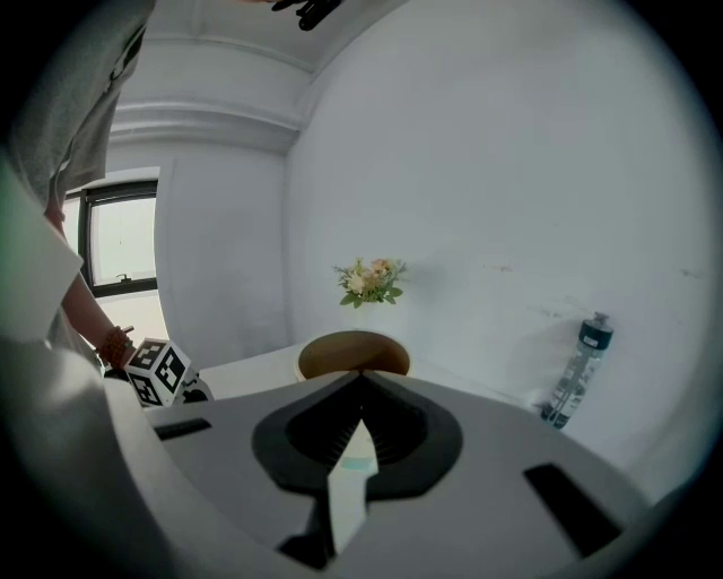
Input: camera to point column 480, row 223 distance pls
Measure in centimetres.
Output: The camera is 34.7 cm from point column 480, row 223.
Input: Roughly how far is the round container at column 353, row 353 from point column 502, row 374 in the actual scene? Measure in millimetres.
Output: Around 385 mm.
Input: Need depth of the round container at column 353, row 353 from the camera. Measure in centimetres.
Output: Around 33.9 cm.
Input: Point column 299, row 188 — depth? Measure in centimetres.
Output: Around 105.9 cm.
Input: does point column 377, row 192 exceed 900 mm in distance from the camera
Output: nope
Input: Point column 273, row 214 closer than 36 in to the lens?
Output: nope
